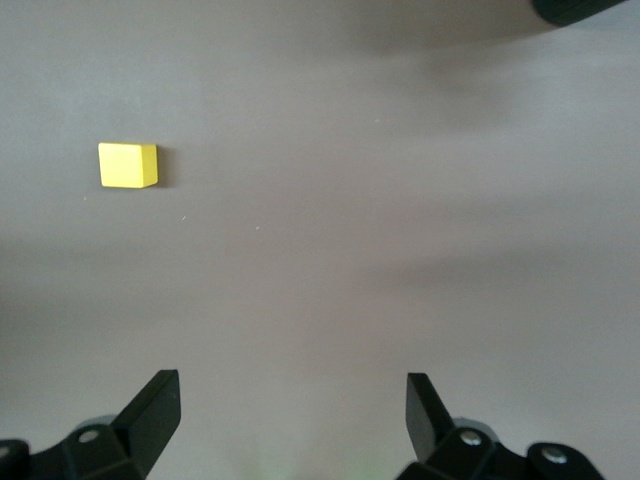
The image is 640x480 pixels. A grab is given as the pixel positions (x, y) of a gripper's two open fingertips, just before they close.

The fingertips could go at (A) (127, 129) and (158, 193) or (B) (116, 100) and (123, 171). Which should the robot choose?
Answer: A

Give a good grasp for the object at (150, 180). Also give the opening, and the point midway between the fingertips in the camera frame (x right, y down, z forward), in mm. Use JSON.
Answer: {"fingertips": [[129, 129], [139, 197]], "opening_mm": 84, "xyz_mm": [-234, -97, 480]}

